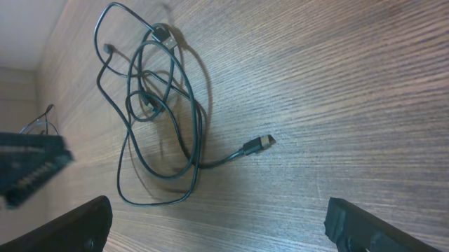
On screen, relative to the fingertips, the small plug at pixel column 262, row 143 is higher.
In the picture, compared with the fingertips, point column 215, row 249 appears lower.
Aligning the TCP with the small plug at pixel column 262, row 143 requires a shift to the right.
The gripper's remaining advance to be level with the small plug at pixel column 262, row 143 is 87 mm.
